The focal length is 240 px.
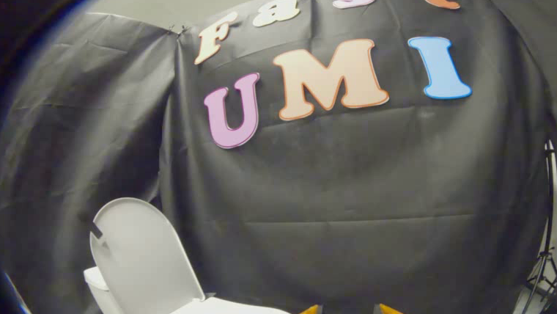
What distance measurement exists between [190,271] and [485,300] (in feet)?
3.75

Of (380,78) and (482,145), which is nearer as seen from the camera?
(482,145)

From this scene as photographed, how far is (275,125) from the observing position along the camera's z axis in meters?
0.88

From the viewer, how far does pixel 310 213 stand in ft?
2.51

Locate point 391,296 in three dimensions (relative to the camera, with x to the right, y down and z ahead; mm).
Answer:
(353, 530, 588)

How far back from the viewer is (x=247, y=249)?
0.87 metres

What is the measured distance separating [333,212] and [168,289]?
68.1 cm

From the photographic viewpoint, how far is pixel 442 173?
582 millimetres

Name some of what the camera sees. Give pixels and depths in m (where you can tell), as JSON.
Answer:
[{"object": "thin stand", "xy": [546, 255], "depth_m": 0.317}, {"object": "toilet lid", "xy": [143, 259]}]

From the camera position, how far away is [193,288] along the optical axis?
29.01 inches

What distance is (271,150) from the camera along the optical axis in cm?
87.1

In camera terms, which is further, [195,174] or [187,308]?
[195,174]

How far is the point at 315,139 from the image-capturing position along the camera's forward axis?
0.80 m

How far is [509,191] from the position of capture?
46.5 cm

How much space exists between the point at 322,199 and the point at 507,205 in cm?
63.2

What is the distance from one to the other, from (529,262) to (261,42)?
153.4 cm

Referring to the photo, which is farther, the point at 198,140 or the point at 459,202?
the point at 198,140

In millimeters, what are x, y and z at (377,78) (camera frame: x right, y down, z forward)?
(312, -324, 725)
